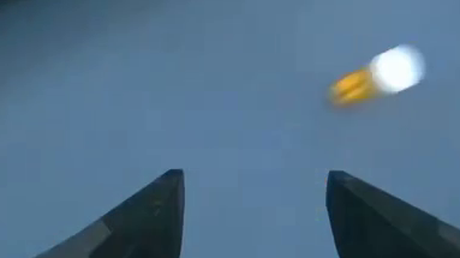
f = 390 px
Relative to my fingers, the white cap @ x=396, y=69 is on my right.
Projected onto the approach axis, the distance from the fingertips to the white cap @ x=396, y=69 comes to 139 millimetres.
